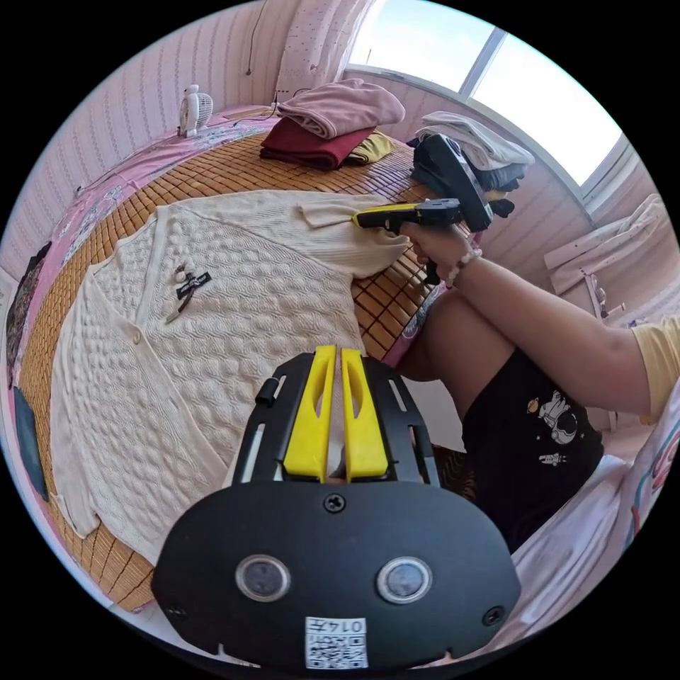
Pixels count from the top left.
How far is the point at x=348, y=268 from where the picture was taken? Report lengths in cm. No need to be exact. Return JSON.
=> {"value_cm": 31}
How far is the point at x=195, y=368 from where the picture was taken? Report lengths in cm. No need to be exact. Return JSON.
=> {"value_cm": 22}
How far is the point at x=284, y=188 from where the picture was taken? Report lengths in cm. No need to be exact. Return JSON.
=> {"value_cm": 37}
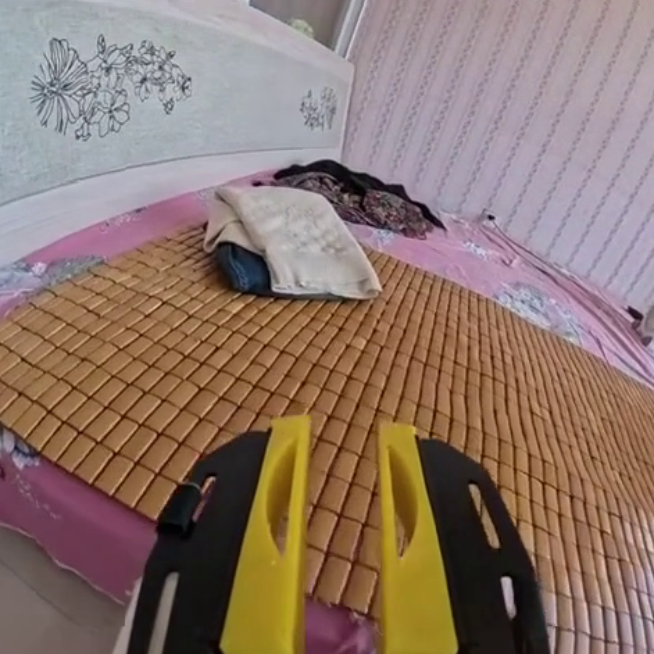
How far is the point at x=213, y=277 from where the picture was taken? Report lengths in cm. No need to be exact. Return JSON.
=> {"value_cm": 66}
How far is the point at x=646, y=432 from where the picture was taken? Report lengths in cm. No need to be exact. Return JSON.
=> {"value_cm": 67}
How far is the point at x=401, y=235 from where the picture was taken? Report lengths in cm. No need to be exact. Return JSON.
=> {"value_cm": 126}
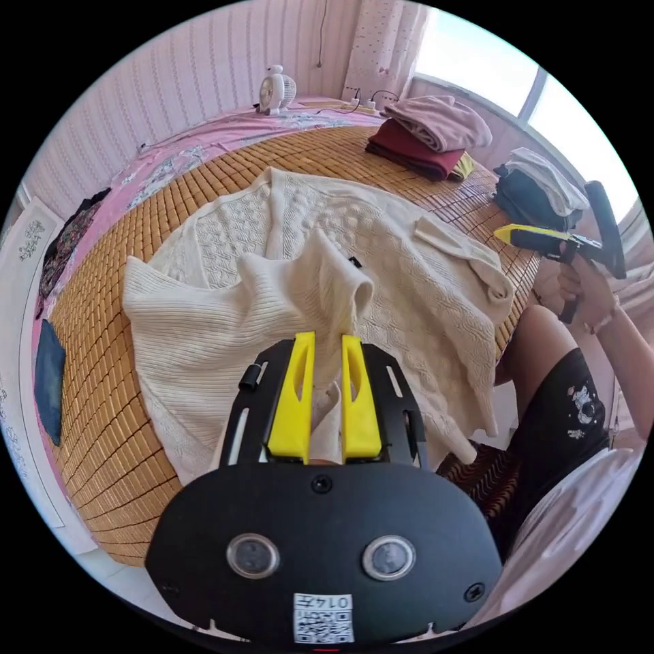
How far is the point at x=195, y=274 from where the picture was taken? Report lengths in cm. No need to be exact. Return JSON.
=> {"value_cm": 25}
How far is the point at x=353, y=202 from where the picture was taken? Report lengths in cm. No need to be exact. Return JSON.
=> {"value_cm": 32}
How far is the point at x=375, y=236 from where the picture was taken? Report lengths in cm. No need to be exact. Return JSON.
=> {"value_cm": 28}
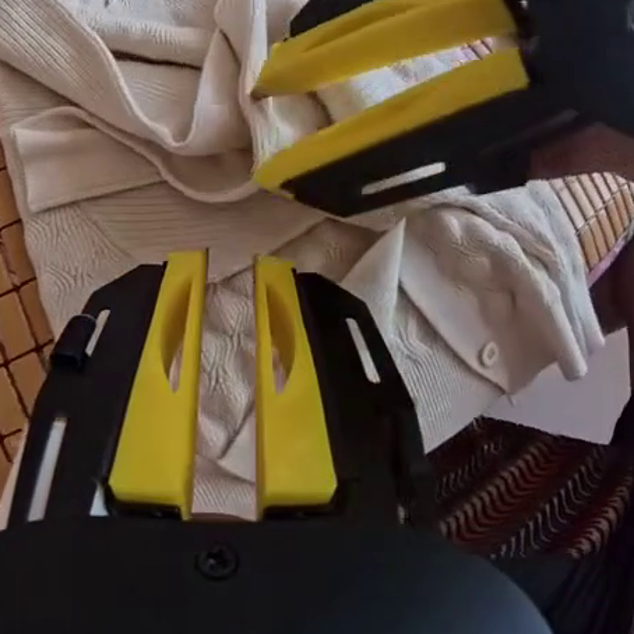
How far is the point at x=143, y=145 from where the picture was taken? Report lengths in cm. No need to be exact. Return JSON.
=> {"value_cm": 22}
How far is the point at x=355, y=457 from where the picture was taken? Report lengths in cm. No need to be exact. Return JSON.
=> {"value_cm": 7}
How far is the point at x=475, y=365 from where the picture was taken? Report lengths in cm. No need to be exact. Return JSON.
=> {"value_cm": 29}
